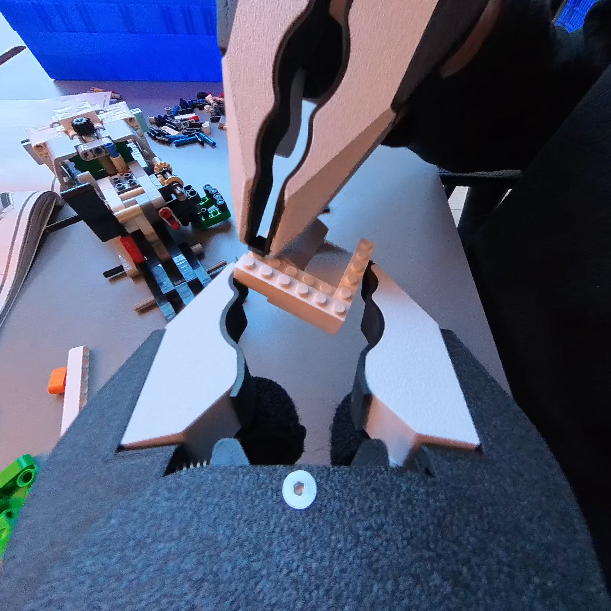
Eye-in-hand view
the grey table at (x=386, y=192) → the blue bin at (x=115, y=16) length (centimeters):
37.3
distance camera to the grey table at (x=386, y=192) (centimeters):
27.0
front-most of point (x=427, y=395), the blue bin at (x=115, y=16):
point (x=427, y=395)
